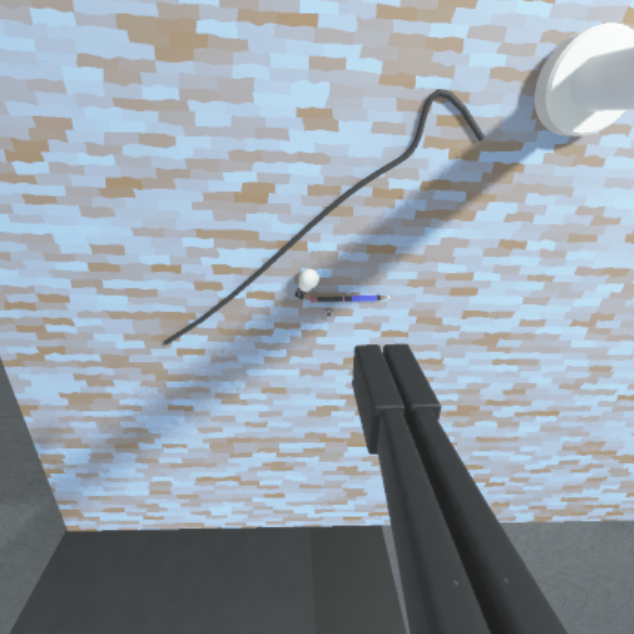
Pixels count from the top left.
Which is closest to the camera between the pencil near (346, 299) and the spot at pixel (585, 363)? The pencil near (346, 299).
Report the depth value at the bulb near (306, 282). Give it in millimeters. 402 mm.
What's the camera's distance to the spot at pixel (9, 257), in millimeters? 385 mm.
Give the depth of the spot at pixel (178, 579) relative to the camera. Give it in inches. 40.8 in.
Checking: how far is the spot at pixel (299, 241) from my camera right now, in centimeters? 40.1 cm.
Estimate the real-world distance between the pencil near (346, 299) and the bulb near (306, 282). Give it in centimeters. 5.9 cm.
